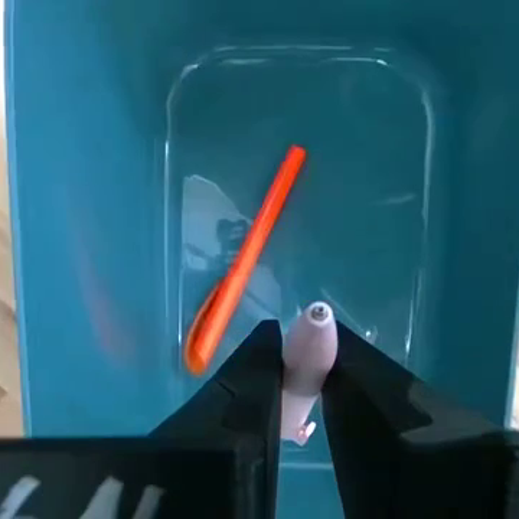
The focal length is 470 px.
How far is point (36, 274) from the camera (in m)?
0.158
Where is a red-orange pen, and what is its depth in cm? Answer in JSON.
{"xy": [250, 258], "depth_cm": 26.6}
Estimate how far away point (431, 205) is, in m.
0.261
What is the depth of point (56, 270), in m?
0.169
